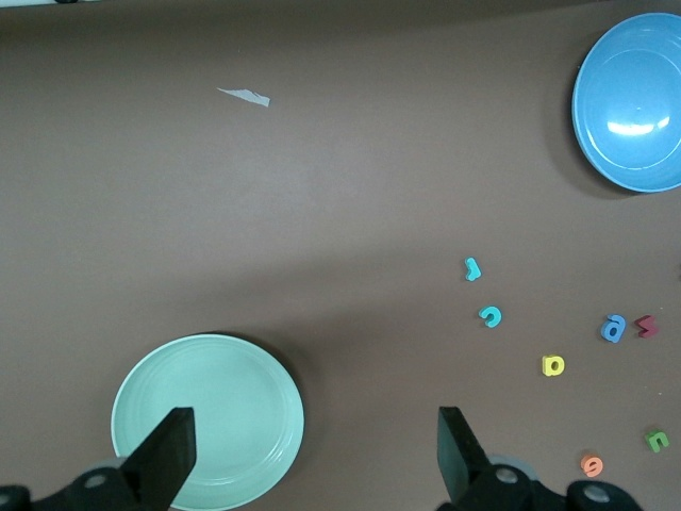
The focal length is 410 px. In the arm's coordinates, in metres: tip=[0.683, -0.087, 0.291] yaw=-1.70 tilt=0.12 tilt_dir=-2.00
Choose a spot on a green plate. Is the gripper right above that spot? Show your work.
Green plate: at (242, 394)
Spot straight below the gripper: (304, 283)
Offset right in the image ≈ -0.074 m
Offset up in the image ≈ -0.121 m
Image right, in the arm's axes = (cos(yaw), sin(yaw)) = (cos(-1.70), sin(-1.70)) = (-0.129, -0.992)
Image up, in the arm's axes = (-sin(yaw), cos(yaw)) = (0.992, -0.129)
Move = offset right × image right + offset up × image up = -0.074 × (-0.129, -0.992) + (-0.121) × (0.992, -0.129) = (-0.110, 0.089) m
Goal = tip + move = (0.683, -0.087) + (-0.110, 0.089) = (0.573, 0.002) m
Distance to move = √((-0.110)² + 0.089²) = 0.141 m
Lined up (within 0.02 m)? 0.141 ≥ 0.02, so no
